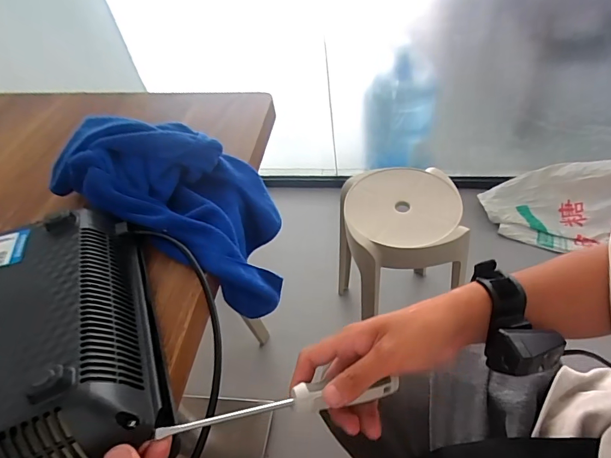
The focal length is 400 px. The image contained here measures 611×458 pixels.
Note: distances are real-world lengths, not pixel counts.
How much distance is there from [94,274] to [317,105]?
1.220 metres

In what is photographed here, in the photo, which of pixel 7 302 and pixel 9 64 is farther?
pixel 9 64

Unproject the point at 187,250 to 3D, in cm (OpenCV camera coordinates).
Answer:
(-11.4, 2.2, 41.7)

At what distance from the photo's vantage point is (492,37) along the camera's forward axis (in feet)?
3.666

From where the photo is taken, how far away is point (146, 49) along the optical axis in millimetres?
1536

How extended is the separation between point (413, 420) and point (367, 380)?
264 millimetres

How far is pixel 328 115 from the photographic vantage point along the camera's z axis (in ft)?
4.917

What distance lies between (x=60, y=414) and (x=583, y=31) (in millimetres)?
1432

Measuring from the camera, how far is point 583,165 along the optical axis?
1.250 metres

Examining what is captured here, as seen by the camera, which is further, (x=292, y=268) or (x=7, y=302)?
(x=292, y=268)

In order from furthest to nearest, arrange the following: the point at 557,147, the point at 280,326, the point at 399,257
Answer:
the point at 557,147 → the point at 280,326 → the point at 399,257

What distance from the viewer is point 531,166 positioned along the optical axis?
55.82 inches

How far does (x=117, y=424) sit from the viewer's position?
0.873 ft

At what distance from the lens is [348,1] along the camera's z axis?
3.521ft

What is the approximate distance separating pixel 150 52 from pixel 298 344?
1159 mm

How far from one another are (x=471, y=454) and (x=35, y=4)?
145.8 cm

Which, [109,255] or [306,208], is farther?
[306,208]

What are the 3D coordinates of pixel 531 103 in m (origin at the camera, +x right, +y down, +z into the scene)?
(0.750, -0.413, 1.258)

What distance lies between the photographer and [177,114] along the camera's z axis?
0.707m

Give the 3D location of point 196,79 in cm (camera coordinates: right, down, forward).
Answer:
(-37.7, -53.1, 152.3)

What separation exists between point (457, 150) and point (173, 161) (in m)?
1.204

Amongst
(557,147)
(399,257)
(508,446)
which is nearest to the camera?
(508,446)

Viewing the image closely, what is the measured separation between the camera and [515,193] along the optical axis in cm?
135.9
